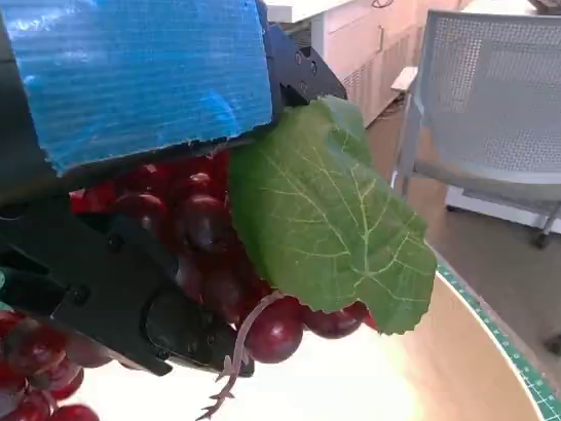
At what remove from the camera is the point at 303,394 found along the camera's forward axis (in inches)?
9.68

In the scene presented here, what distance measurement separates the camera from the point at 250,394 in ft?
0.810

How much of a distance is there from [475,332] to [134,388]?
20.3 centimetres

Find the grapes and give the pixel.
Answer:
(208, 263)

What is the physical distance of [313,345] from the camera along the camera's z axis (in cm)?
27.7

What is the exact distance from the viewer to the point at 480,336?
22.6cm

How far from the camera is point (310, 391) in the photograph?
248mm

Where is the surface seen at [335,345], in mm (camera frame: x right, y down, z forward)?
(38, 93, 277)

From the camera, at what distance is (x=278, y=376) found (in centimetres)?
25.8

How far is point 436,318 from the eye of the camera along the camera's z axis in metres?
0.256

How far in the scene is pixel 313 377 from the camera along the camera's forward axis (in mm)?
256

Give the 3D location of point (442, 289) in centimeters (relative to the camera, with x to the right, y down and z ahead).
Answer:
(10.4, 5.0, 25.8)
